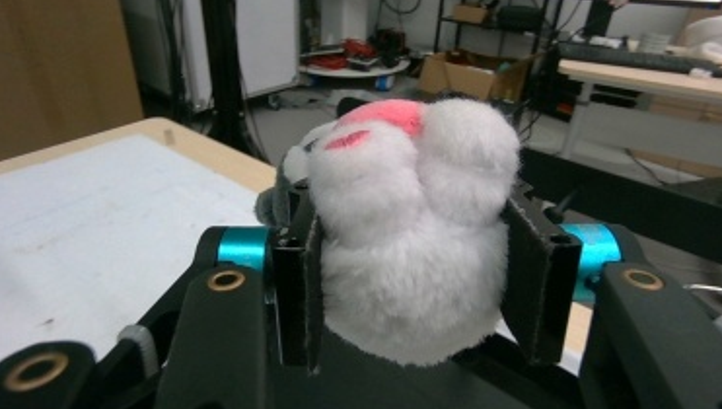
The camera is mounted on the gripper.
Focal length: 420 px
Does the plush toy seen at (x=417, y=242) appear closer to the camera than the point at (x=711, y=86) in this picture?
yes
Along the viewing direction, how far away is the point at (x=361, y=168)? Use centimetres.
Somewhere near 8.4 centimetres.
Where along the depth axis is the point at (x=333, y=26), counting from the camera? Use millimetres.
The point at (x=333, y=26) sits about 2994 millimetres away.
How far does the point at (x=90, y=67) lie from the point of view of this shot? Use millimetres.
The camera is 1740 millimetres from the point at (x=90, y=67).
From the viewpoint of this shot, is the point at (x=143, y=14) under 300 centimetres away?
yes
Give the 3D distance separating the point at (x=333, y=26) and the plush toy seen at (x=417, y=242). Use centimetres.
approx 318.9 centimetres
